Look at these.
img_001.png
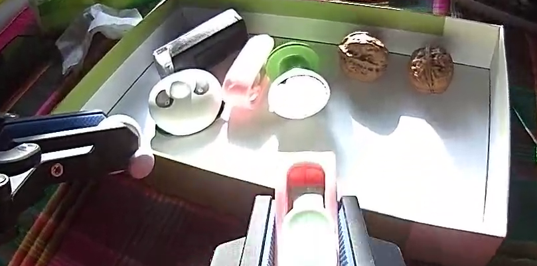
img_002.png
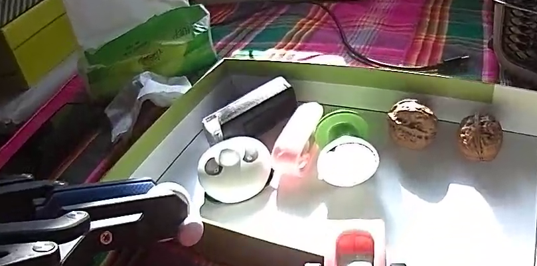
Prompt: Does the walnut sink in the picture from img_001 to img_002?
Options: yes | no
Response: yes

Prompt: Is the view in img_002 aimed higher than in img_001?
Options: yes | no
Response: yes

